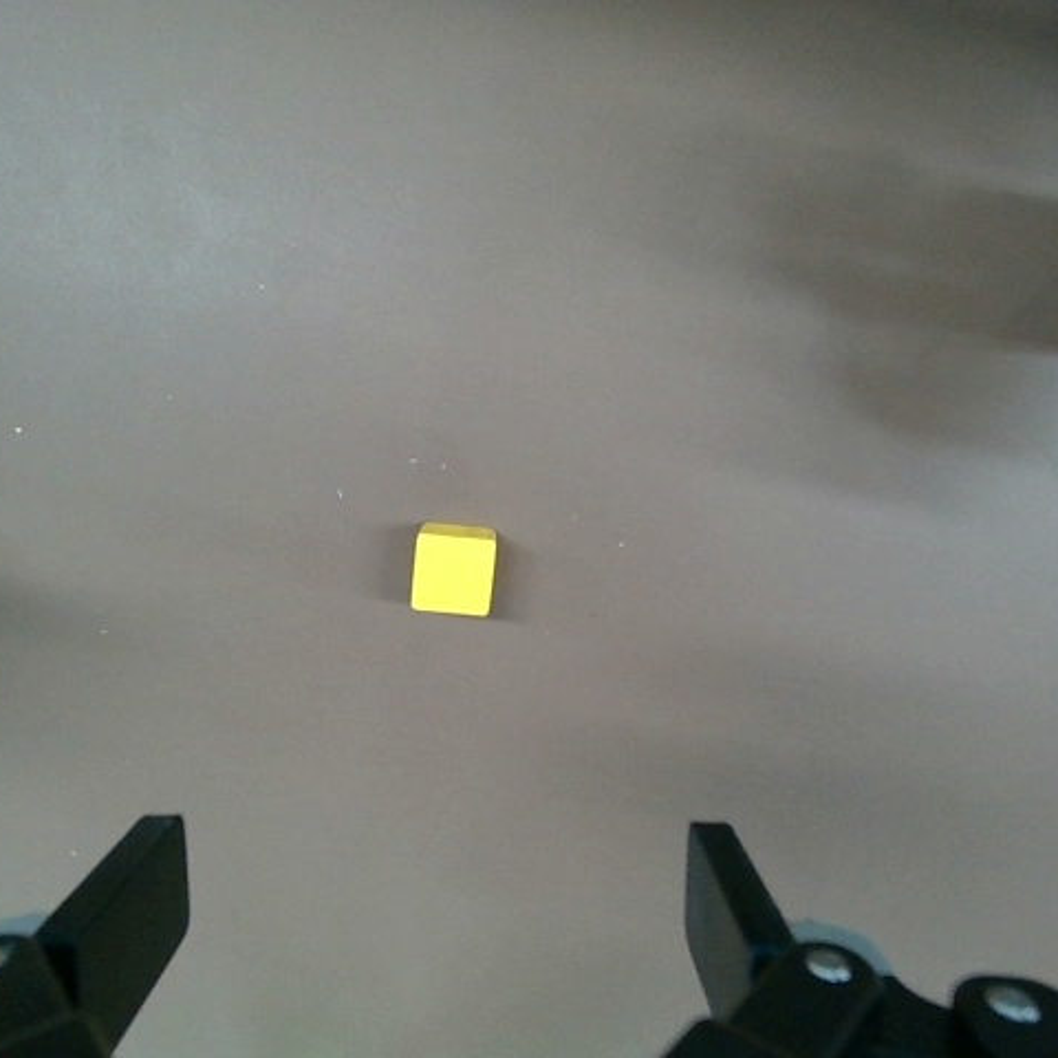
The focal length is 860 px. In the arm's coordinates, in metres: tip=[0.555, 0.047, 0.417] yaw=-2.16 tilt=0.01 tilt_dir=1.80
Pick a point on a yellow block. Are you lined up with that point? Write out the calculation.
Yellow block: pixel (455, 560)
Where the gripper would land: (483, 553)
Gap right in the picture: about -0.019 m
Gap up in the picture: about -0.004 m
Picture right, in the arm's axes = (cos(yaw), sin(yaw)) = (cos(-2.16), sin(-2.16)) = (-0.556, -0.831)
Picture up, in the arm's axes = (-sin(yaw), cos(yaw)) = (0.831, -0.556)
Move = gap right * picture right + gap up * picture up = -0.019 * (-0.556, -0.831) + (-0.004) * (0.831, -0.556) = (0.007, 0.018) m
New position = tip + move = (0.555, 0.047) + (0.007, 0.018) = (0.562, 0.065) m
Distance to move = sqrt(0.007^2 + 0.018^2) = 0.019 m
Lined up (within 0.02 m)? 0.019 < 0.02, so yes
